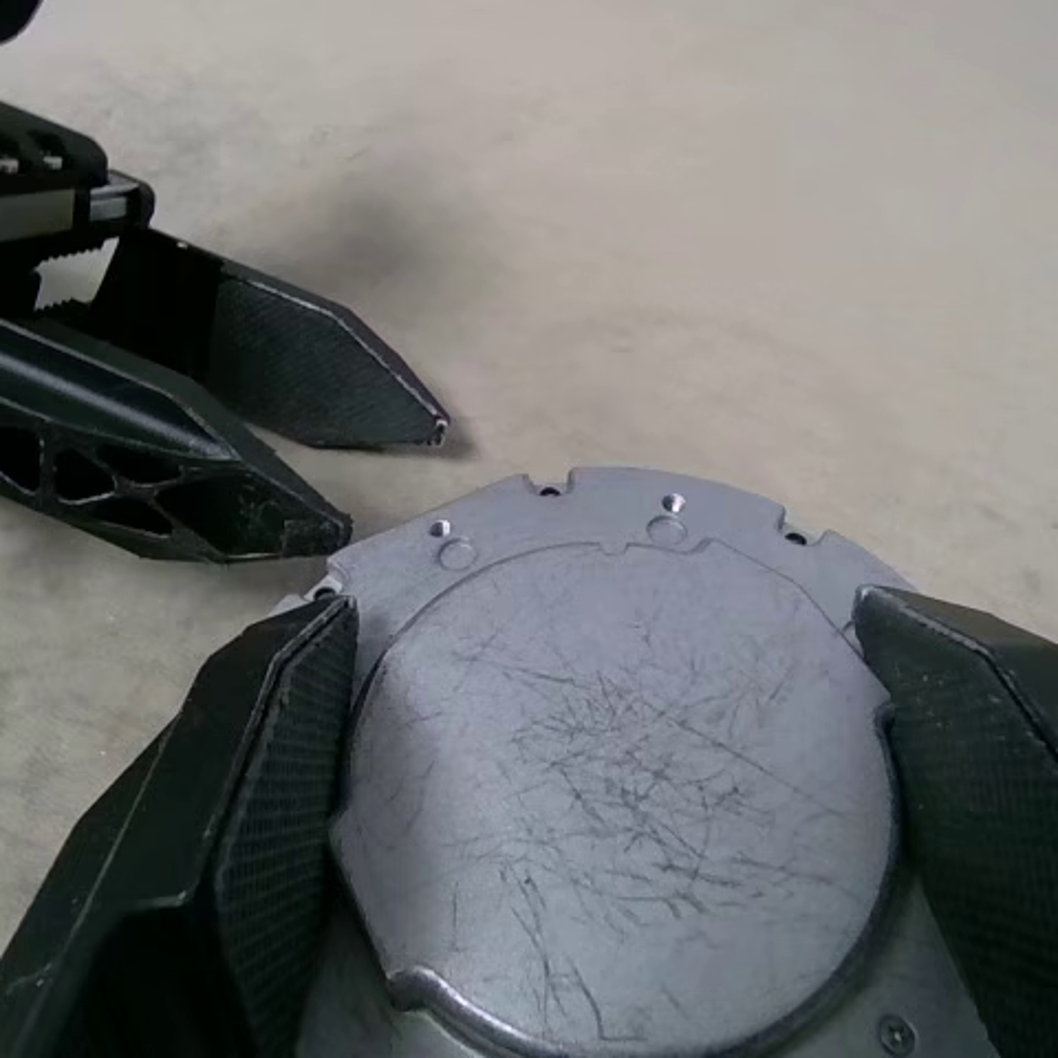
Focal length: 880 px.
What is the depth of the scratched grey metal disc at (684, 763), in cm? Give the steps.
Physical size ≈ 5.5 cm
Opposite edges: (349, 763), (887, 763)
Apparent size = 887 - 349 = 538 px
Depth = focal length · physical size / apparent size = 880 · 5.5 / 538 = 9.0 cm
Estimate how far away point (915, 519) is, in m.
0.14
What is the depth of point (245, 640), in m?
0.09
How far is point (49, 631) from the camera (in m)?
0.13
